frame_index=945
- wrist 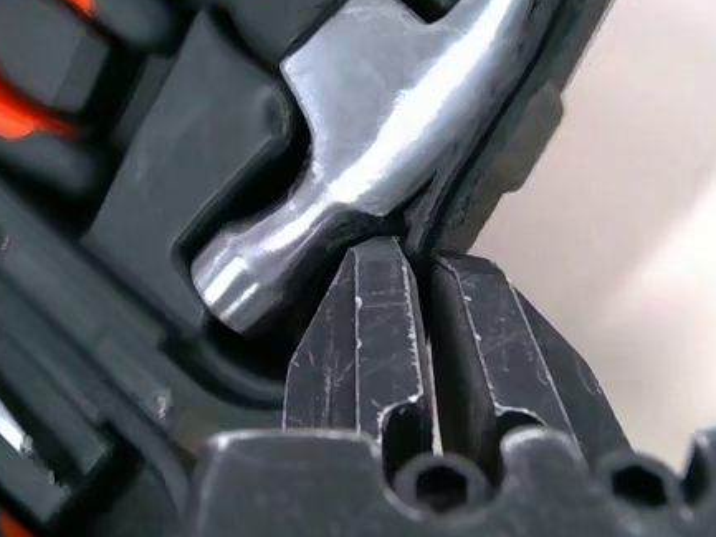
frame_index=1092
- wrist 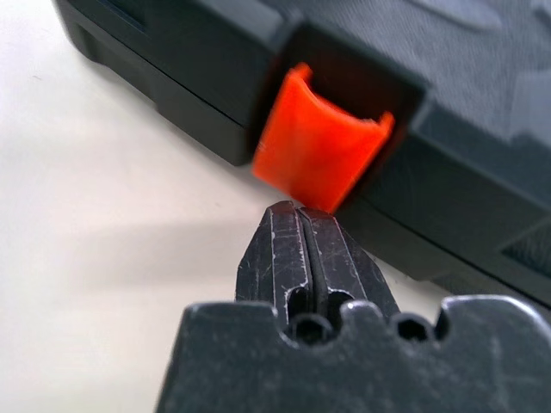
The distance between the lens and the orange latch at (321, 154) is 80 mm.
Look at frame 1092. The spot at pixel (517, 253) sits 81 mm from the camera.
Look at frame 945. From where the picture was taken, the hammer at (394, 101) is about 106 mm away.
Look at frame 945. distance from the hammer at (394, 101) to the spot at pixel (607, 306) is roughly 78 mm
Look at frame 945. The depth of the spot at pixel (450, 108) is 103 mm.
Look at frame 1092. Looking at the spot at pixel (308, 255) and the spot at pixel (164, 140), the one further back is the spot at pixel (164, 140).
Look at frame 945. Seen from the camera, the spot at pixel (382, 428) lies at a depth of 62 mm.
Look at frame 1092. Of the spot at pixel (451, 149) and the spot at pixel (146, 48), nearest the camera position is the spot at pixel (451, 149).
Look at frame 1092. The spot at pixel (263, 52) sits 77 mm from the camera.
